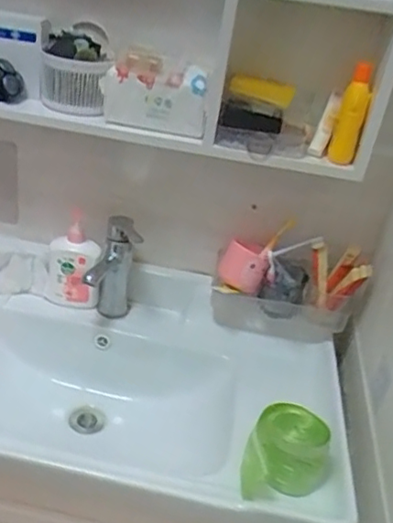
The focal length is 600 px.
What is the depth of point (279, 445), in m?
0.761
